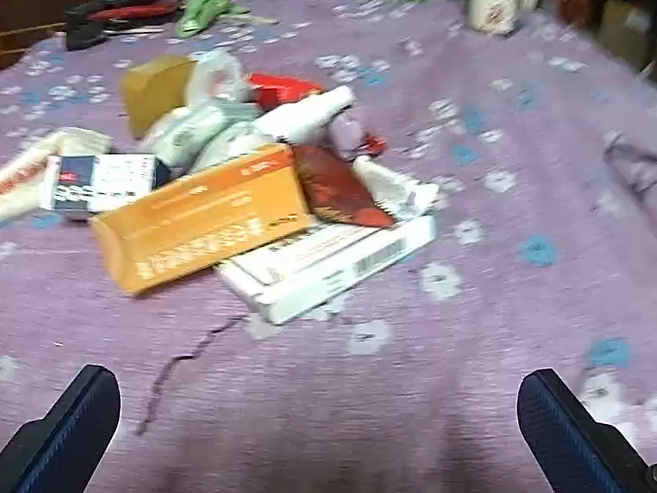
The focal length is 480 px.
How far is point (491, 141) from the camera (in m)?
0.38
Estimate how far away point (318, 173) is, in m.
0.26
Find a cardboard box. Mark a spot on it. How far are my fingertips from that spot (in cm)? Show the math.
Where the fingertips would meet: at (322, 364), depth ≈ 12.9 cm
Cardboard box: at (241, 204), depth ≈ 24.3 cm
Ahead = object depth − fingertip depth = 24.3 − 12.9 = 11.4 cm
Right of the fingertips ≈ -4.0 cm
Down from the fingertips ≈ -5.0 cm
Straight-line distance = √(ahead² + right² + down²) = √(11.4² + (-4.0)² + (-5.0)²) = 13.1 cm
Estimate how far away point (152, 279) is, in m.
0.24
